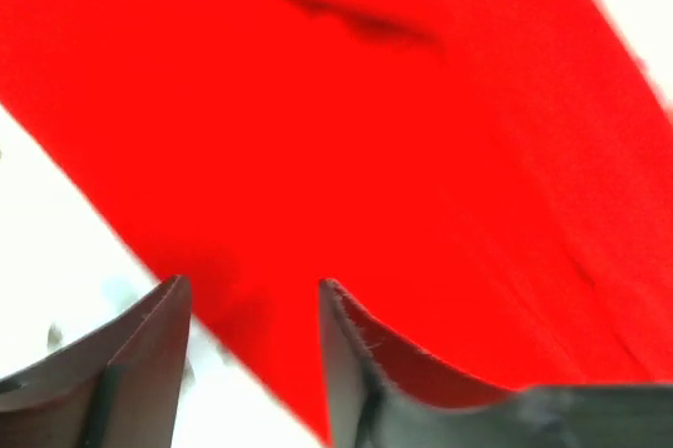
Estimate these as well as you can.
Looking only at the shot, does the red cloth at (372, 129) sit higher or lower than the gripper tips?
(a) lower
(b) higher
b

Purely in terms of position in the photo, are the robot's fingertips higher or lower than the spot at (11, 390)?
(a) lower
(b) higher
b

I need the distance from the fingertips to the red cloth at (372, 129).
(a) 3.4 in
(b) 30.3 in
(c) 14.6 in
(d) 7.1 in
a

